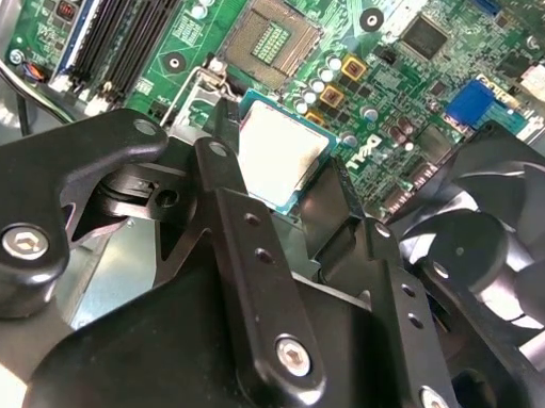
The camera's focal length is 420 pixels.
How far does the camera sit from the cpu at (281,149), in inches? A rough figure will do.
6 in

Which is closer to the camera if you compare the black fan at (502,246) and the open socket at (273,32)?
the black fan

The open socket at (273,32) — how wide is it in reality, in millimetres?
40 mm

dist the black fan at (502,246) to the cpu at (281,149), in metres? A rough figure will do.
0.09 m

